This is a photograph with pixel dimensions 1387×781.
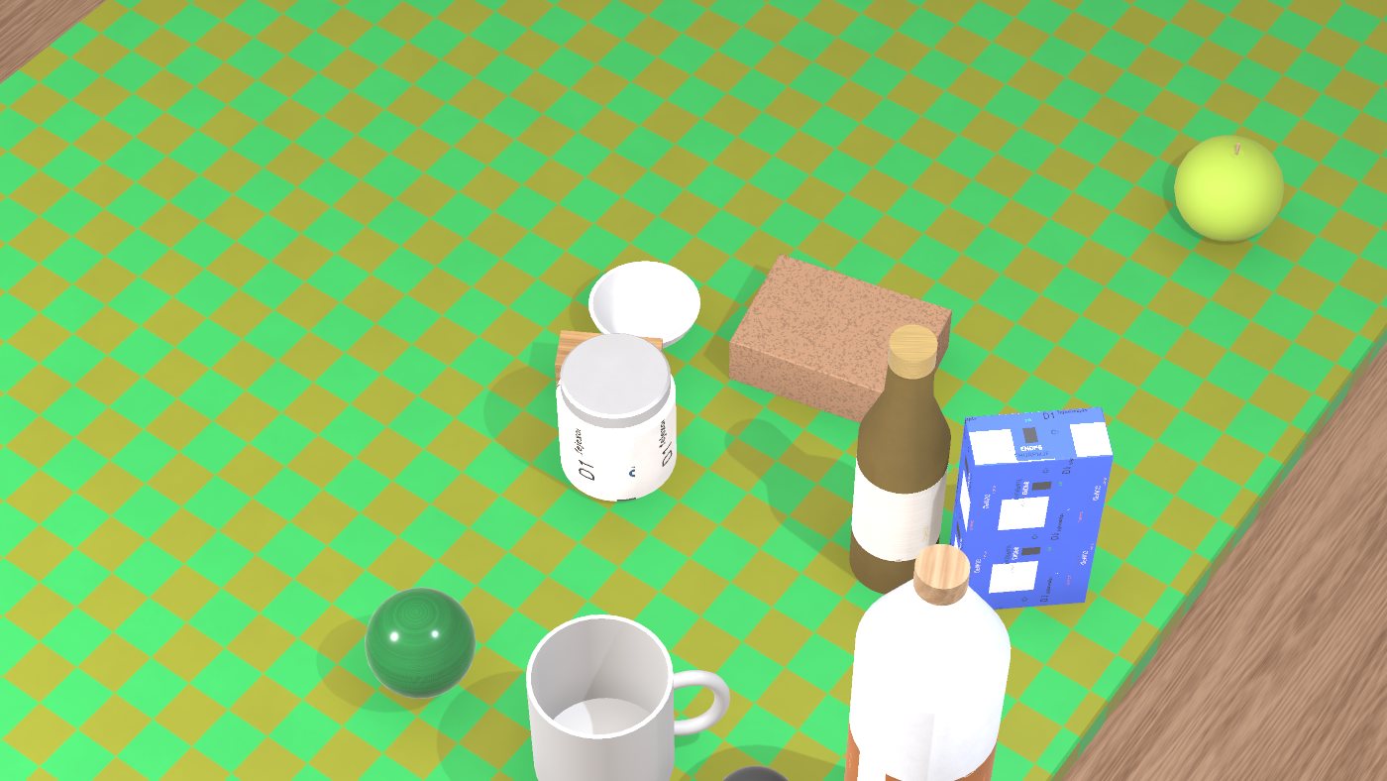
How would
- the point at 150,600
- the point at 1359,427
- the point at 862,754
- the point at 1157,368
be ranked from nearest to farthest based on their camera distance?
the point at 862,754 < the point at 150,600 < the point at 1157,368 < the point at 1359,427

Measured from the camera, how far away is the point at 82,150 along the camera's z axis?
6.813ft

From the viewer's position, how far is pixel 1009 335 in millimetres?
1955

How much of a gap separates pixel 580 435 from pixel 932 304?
28.7 cm

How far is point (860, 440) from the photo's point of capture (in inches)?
67.58

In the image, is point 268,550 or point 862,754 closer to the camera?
point 862,754

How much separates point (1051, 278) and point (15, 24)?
1654mm

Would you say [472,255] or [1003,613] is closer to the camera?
[1003,613]

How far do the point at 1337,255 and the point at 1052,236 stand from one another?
21.4 centimetres

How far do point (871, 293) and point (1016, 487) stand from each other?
275 millimetres

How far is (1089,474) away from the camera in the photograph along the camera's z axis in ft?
5.547

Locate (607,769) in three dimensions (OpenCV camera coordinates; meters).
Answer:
(-0.053, 0.236, 1.655)

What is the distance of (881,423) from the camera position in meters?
1.693

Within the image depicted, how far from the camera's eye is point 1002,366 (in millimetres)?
1936

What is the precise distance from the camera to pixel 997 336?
1954mm

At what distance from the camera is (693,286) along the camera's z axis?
6.393 feet

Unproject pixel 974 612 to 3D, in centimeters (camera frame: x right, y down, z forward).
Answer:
(15.5, 12.2, 146.8)
